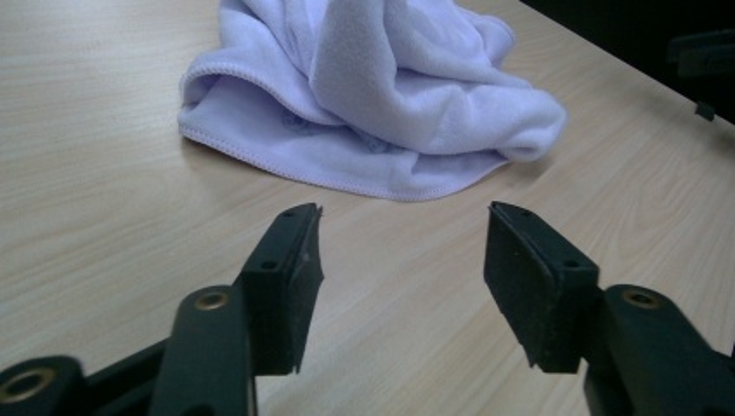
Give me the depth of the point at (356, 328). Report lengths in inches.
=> 6.8in.
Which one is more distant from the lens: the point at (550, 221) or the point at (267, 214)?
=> The point at (550, 221).
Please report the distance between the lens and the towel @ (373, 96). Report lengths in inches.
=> 8.3in.
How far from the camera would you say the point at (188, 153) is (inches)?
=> 8.3in.
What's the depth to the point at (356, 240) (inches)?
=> 8.1in.
